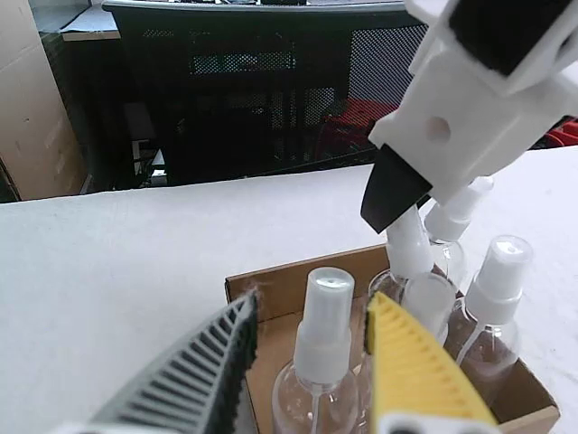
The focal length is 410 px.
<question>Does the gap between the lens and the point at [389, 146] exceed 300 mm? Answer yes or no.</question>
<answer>No</answer>
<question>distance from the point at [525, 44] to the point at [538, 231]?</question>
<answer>The 3D distance between the point at [525, 44] and the point at [538, 231] comes to 416 mm.</answer>
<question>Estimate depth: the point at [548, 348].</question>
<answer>The scene depth at the point at [548, 348] is 337 mm.</answer>
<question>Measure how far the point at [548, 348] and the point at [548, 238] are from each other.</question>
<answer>From the point at [548, 348] to the point at [548, 238] it is 148 mm.</answer>
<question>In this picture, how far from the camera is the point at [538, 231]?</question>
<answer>The camera is separated from the point at [538, 231] by 446 mm.</answer>
